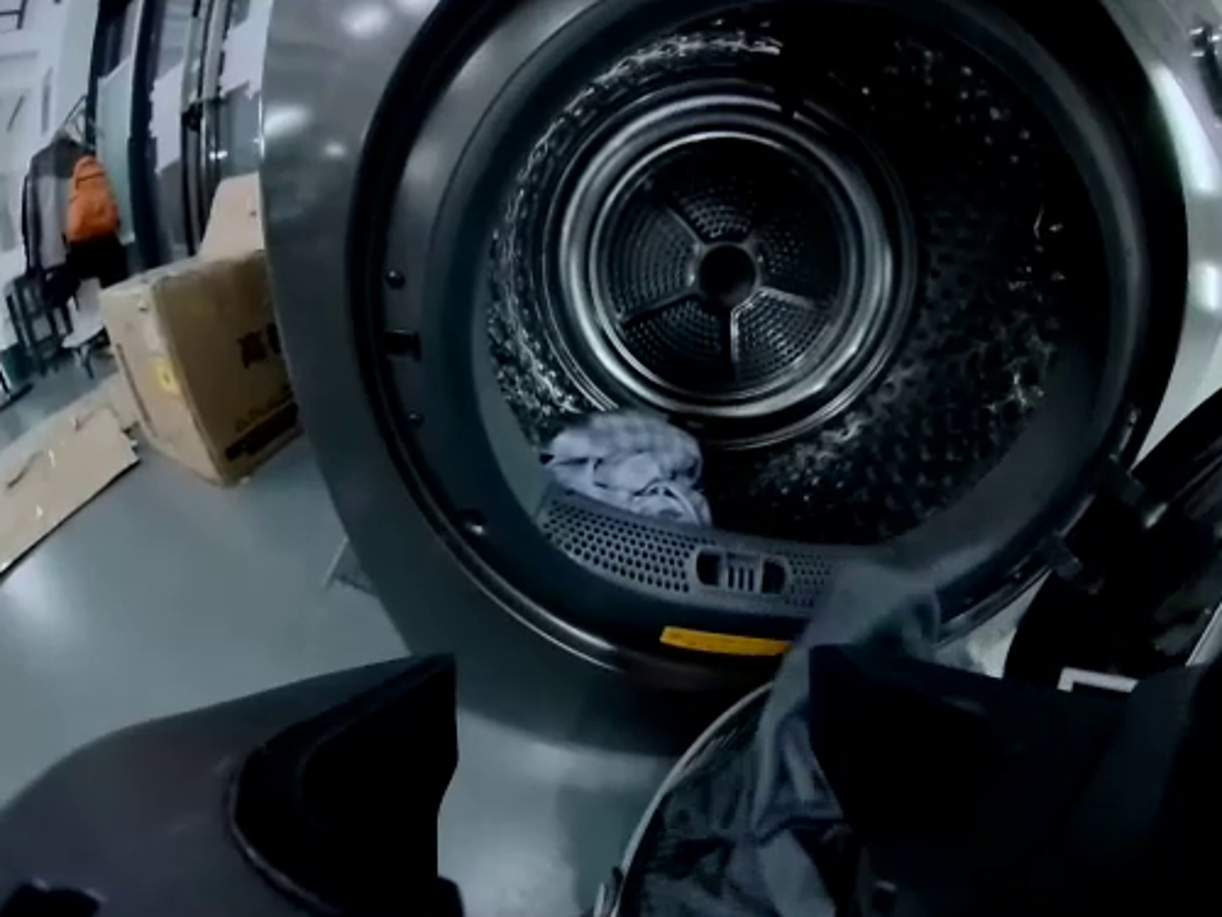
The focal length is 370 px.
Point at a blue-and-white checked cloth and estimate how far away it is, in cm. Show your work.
Position in the image: (631, 460)
Edge pixels: (554, 438), (699, 480)
Span in the image = sqrt((699 - 554)^2 + (480 - 438)^2) = 151 px
Actual span: about 14.0 cm
Depth = focal length * actual span / span in the image = 370 * 14.0 / 151 = 34.3 cm
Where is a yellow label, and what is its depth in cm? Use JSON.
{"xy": [719, 644], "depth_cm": 26.5}
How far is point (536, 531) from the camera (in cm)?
22.1
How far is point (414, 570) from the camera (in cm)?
23.5
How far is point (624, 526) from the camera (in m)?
0.267
